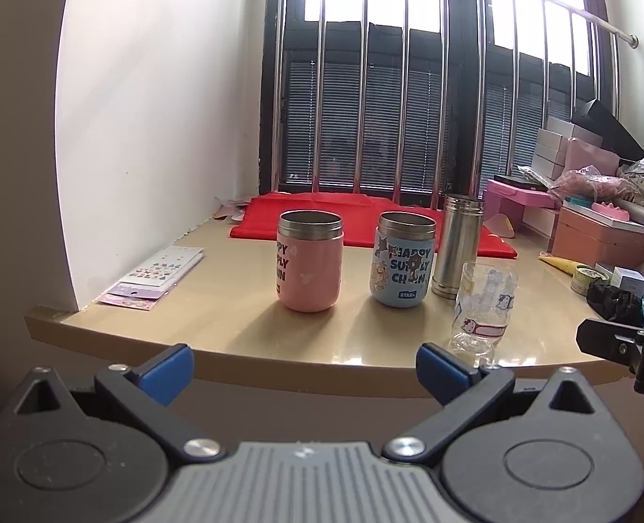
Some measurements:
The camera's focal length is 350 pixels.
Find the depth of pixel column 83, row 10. It's about 27.5 cm away.
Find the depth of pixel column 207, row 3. It's about 64.9 cm away.
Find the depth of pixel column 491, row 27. It's about 93.9 cm away.
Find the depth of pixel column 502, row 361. It's about 34.9 cm away.
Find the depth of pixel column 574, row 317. It's about 44.3 cm away.
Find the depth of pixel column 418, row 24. It's about 93.4 cm away.
